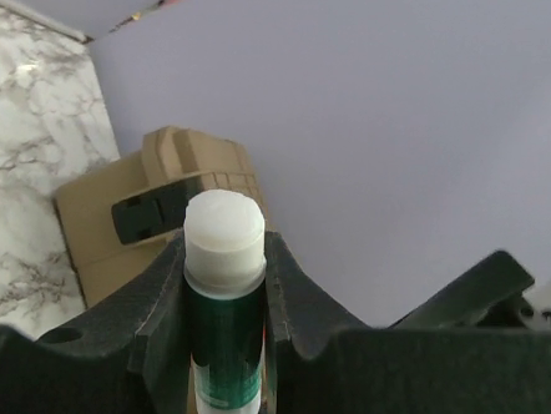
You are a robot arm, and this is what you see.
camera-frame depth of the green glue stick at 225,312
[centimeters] 11.4 centimeters or so.
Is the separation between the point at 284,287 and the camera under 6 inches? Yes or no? Yes.
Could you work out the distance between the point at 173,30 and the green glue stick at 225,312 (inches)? Somewhere around 32.3 inches.
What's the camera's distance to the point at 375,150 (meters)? 0.766 meters from the camera.
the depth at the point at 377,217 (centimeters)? Depth: 76.9 centimeters.
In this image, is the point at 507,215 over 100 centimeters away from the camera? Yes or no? No.
